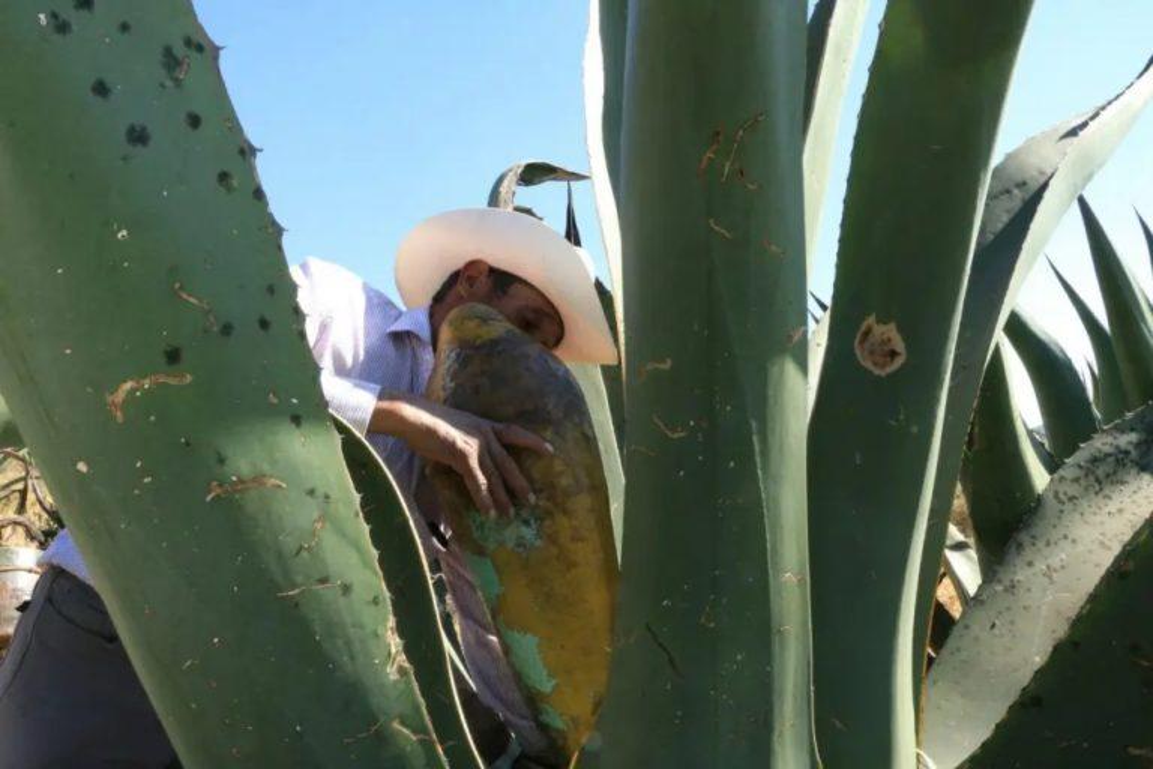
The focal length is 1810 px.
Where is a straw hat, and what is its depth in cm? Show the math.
Pixel: (515, 259)
Opposite edges: (413, 229), (604, 313)
Span in the image = sqrt((604 - 413)^2 + (313 - 229)^2) = 209 px
True span ≈ 33.0 cm
Distance from the camera = focal length * true span / span in the image = 1810 * 33.0 / 209 = 285.8 cm
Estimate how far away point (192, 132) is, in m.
1.58
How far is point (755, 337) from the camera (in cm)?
168.4
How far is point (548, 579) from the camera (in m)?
2.06
